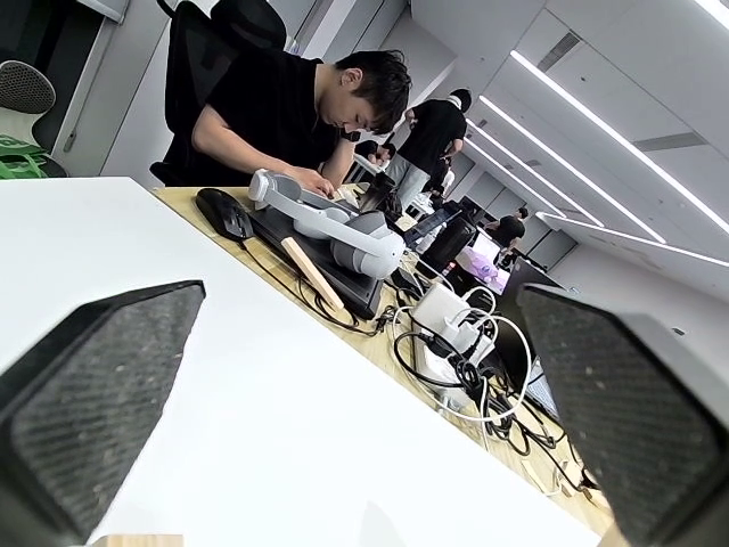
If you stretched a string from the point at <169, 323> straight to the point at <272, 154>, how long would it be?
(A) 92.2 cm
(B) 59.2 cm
A
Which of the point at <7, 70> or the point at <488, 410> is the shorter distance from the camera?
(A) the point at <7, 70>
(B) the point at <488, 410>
B
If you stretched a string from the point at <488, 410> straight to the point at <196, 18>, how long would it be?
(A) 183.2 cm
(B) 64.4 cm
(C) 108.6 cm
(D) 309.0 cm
C
